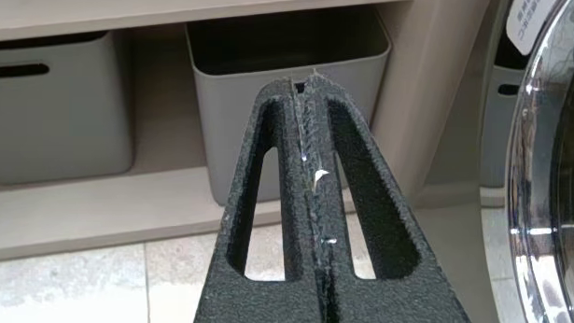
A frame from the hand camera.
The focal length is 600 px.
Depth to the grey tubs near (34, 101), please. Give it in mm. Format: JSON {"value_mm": 811}
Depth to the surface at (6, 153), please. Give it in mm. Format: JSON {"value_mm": 884}
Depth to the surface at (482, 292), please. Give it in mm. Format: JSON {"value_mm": 590}
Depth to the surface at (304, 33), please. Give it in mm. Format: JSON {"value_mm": 936}
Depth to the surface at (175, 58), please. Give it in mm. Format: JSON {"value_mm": 1139}
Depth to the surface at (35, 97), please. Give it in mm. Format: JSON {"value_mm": 805}
